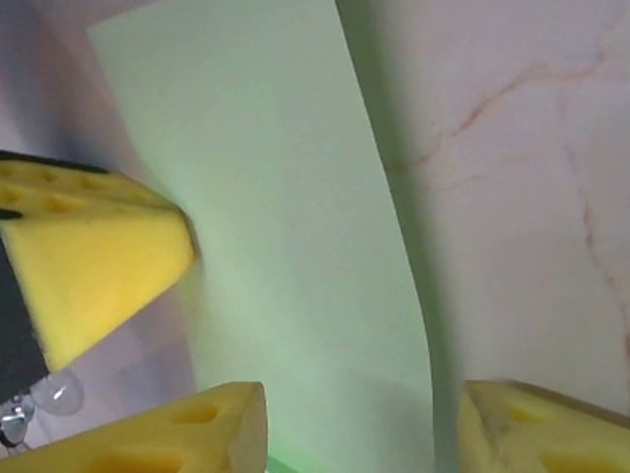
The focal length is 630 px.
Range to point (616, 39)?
I'd say 2.4 inches.
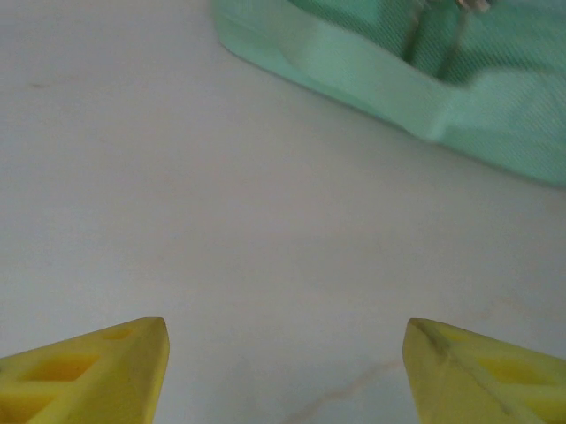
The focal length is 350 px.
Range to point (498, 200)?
I'd say 6.6 inches.
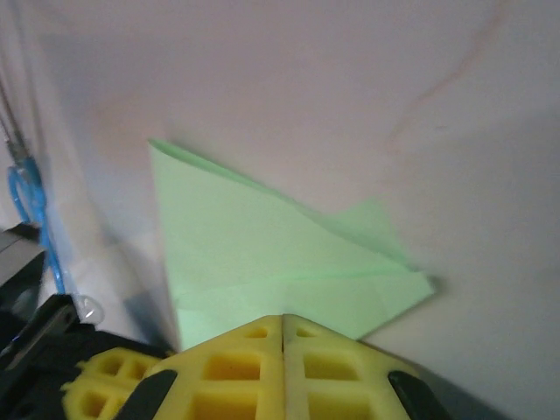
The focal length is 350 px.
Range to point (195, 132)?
I'd say 3.9 inches.
